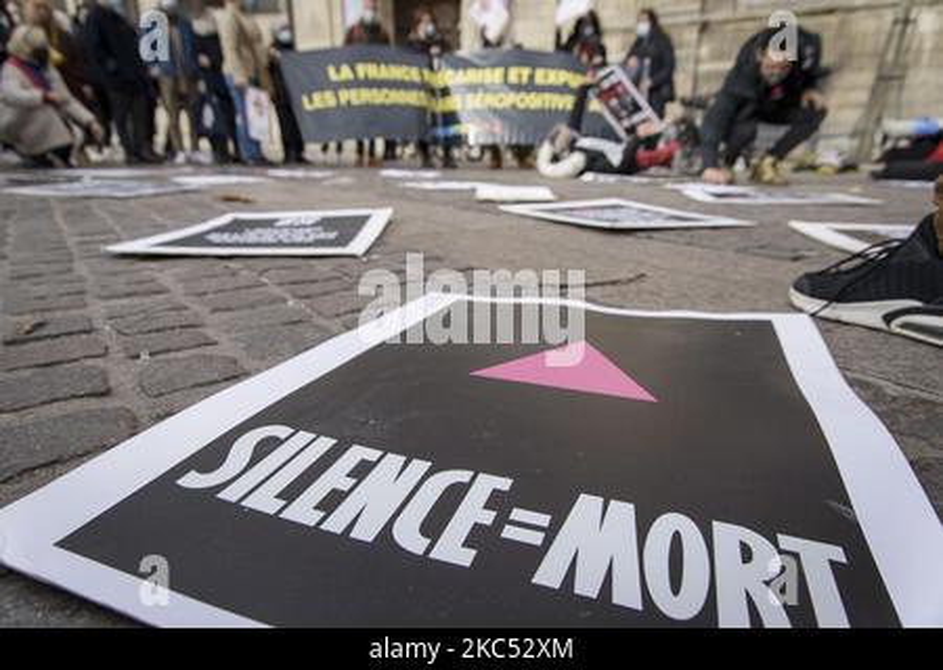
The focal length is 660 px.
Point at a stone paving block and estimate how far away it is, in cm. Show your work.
Position in the image: (187, 373)
Edges: (141, 382), (239, 365)
Apparent size = √((239 − 141)² + (382 − 365)²) = 99 px
True size ≈ 14.4 cm
Depth = focal length × true size ÷ apparent size = 660 × 14.4 ÷ 99 = 96.0 cm
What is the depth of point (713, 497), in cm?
72.8
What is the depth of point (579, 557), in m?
0.68
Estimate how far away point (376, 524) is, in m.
0.71
